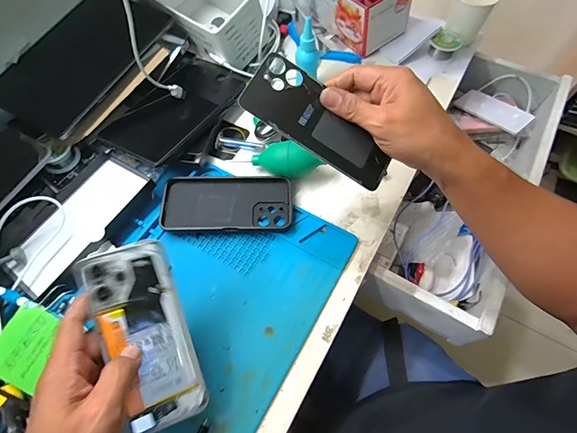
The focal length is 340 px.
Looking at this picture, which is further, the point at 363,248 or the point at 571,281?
the point at 363,248

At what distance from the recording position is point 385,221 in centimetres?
46.0

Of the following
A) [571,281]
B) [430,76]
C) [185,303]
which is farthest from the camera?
[430,76]

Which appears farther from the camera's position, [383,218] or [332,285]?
[383,218]

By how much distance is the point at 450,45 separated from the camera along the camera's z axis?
0.578 m

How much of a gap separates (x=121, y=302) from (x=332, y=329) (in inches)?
8.96

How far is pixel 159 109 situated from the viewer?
1.845ft

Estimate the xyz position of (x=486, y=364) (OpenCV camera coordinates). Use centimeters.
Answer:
(56.7, 42.4, 101.3)

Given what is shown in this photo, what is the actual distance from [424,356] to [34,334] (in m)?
0.504

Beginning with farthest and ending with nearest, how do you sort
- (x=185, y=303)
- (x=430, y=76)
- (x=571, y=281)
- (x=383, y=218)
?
(x=430, y=76) > (x=383, y=218) > (x=185, y=303) > (x=571, y=281)

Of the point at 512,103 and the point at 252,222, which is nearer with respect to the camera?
the point at 252,222

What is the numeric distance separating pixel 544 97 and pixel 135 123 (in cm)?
71.2

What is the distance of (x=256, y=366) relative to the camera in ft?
1.241

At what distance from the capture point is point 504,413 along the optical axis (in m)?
0.264

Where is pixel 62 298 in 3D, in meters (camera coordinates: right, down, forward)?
(-0.267, 0.097, 0.396)

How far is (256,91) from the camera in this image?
333 millimetres

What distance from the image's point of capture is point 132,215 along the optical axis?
44.9cm

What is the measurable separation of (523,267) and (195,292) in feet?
1.178

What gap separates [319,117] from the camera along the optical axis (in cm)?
35.0

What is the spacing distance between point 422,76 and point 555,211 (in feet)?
1.193

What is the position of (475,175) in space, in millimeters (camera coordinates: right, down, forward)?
(171, -38, 321)

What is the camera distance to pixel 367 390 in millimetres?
507

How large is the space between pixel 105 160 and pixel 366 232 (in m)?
0.386
